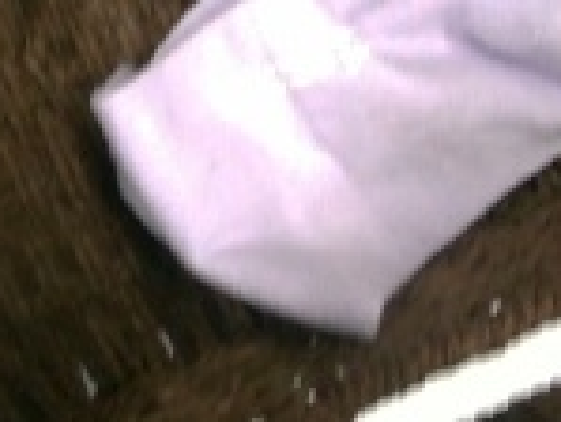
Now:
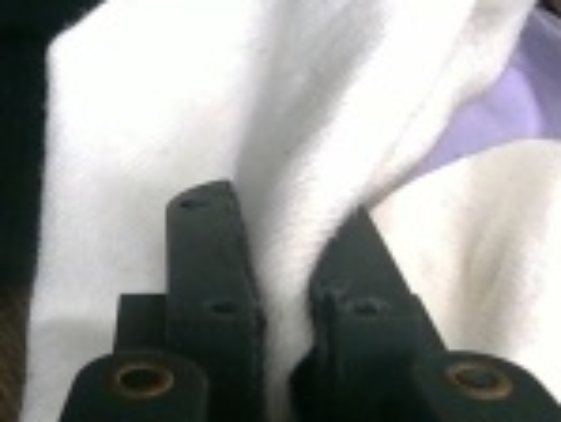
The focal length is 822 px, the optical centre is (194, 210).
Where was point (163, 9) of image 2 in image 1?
out of view
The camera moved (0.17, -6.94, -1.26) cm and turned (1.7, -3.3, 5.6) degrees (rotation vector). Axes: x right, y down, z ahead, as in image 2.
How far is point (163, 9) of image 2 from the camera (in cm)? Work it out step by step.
In image 1: out of view, so can't triangulate
Depth by eye: about 13.1 cm
